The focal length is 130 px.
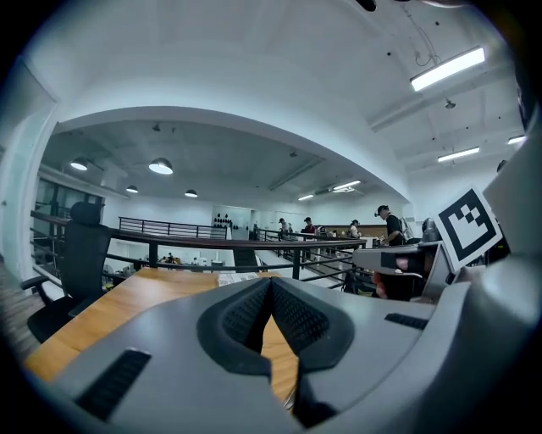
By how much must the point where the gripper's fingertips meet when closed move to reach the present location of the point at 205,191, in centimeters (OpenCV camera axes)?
(-359.6, -136.5, 623.7)

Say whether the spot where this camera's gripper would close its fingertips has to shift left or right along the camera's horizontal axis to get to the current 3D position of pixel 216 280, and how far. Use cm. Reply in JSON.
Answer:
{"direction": "left", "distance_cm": 39.6}

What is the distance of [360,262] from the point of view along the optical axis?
0.162m

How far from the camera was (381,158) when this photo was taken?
2.581 metres

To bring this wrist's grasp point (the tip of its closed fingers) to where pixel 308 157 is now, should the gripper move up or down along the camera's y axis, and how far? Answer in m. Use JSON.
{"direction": "up", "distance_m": 2.307}

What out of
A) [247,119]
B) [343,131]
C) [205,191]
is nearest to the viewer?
[247,119]

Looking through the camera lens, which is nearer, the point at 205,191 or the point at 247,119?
the point at 247,119

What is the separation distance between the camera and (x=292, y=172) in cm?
592.9

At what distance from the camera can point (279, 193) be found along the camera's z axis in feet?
24.699

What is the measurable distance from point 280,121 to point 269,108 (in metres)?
0.241

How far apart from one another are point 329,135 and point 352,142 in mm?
714

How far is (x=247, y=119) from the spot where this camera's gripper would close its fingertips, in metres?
1.597

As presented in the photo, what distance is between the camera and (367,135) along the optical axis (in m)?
2.414

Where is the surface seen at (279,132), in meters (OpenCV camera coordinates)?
(0.080, -1.016, 1.411)

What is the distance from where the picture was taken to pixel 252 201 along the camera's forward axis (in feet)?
24.078

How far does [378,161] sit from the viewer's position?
2.441 metres

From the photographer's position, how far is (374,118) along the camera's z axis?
240.9 cm

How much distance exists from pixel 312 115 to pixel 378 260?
2263 mm

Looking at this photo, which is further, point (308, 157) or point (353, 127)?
point (308, 157)

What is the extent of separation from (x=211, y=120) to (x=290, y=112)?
3.439 ft

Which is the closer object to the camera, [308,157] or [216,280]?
[216,280]

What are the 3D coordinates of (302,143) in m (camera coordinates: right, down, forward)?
(0.411, -0.982, 1.593)

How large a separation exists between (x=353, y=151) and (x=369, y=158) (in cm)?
65.9

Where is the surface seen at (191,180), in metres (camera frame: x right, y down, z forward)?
(-4.290, -1.847, 6.059)

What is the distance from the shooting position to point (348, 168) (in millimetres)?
2087

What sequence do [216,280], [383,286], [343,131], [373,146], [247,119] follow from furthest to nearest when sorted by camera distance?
[373,146] → [343,131] → [247,119] → [216,280] → [383,286]

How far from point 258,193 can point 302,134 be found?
607.3 centimetres
